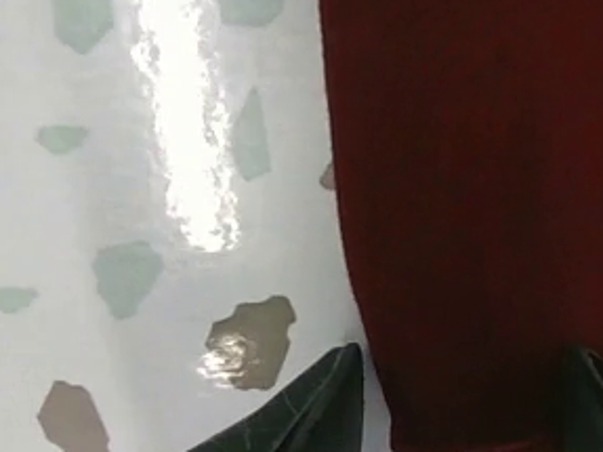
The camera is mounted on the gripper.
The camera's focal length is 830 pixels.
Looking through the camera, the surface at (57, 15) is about 144 millimeters away.
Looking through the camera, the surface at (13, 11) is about 145 millimeters away.
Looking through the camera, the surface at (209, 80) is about 143 millimeters away.
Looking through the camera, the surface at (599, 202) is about 132 millimeters away.
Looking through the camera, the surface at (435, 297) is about 142 millimeters away.
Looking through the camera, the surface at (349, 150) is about 139 millimeters away.
